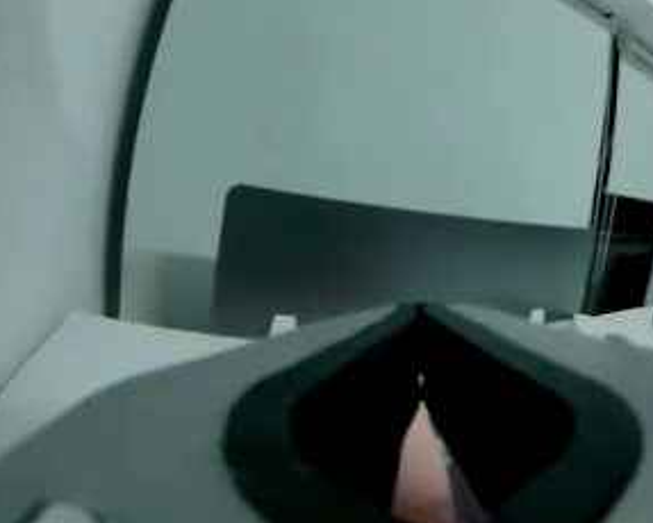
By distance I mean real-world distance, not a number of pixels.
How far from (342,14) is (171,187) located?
0.518 meters

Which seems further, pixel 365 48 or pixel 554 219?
pixel 554 219

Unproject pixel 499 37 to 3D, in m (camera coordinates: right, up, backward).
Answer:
(0.458, 0.584, -0.700)

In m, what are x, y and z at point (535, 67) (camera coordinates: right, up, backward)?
(0.602, 0.534, -0.752)

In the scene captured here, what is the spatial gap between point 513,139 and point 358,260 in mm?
602

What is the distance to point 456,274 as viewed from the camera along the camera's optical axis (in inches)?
25.43

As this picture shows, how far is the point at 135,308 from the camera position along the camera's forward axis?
0.745 meters

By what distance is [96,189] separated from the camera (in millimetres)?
606

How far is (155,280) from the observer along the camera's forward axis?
0.736 metres

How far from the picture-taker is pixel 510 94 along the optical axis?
0.764 m

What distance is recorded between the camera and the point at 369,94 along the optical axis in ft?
2.270

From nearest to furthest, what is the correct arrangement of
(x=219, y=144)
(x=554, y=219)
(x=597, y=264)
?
1. (x=219, y=144)
2. (x=554, y=219)
3. (x=597, y=264)

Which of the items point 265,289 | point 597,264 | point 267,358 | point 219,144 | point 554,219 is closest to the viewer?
point 267,358

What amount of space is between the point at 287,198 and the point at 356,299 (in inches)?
8.27

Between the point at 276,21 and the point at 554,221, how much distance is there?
0.985 metres

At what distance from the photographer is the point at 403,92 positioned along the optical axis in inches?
27.78

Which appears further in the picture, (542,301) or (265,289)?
(542,301)

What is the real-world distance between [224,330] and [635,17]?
62.51 inches

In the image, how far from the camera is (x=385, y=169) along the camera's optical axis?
29.91 inches

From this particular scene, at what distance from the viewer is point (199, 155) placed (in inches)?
26.32

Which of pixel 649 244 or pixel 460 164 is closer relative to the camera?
pixel 460 164

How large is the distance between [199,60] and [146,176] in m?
0.253

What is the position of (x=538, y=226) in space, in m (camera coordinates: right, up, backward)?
(0.453, 0.052, -0.661)
